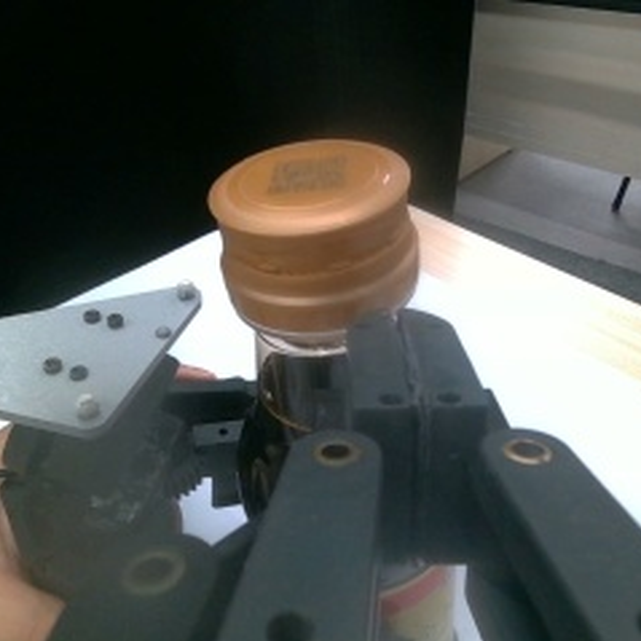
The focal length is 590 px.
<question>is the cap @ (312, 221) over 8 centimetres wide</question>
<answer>Nope</answer>
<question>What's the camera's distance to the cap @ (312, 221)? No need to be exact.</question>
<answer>Close to 0.11 metres.</answer>
